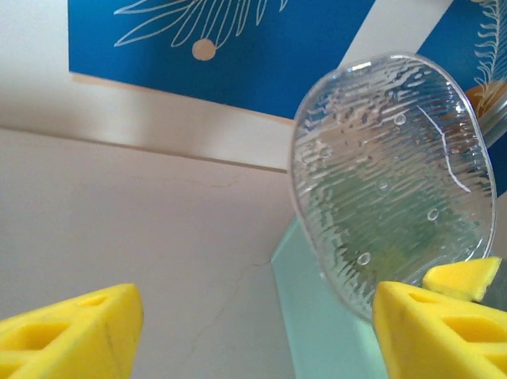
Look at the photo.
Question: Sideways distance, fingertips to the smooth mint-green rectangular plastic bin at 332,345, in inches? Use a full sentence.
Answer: Compared with the fingertips, the smooth mint-green rectangular plastic bin at 332,345 sits off to the side by 3.2 in right.

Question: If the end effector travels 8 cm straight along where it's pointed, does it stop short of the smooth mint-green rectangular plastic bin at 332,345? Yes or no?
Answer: Yes

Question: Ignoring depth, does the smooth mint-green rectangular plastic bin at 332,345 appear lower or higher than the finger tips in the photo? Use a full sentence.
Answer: The smooth mint-green rectangular plastic bin at 332,345 is lower in the photo.

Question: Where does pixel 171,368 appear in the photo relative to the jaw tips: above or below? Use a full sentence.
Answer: Pixel 171,368 appears below the jaw tips in the photo.

